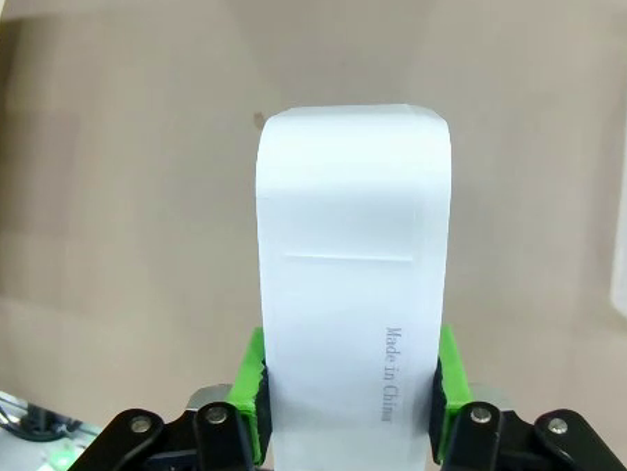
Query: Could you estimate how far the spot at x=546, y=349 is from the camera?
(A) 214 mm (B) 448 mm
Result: (B)
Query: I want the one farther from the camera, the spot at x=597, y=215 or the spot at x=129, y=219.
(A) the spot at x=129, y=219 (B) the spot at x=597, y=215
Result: (A)
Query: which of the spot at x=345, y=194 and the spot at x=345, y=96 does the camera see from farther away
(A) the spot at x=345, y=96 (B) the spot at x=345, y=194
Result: (A)
